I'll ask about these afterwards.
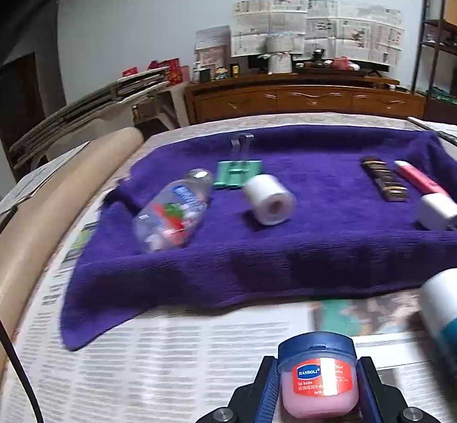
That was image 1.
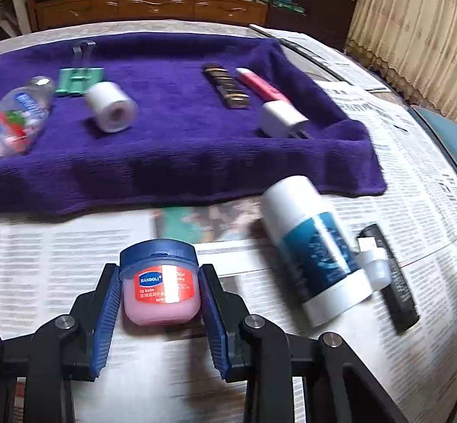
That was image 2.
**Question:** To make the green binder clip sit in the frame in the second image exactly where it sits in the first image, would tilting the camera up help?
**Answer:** yes

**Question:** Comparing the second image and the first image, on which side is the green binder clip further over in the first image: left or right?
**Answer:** right

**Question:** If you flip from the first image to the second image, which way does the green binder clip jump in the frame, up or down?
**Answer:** up

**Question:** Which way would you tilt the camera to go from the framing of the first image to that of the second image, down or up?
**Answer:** down

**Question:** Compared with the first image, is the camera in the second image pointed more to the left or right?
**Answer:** right

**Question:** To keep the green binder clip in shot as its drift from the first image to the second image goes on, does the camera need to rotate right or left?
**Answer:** left

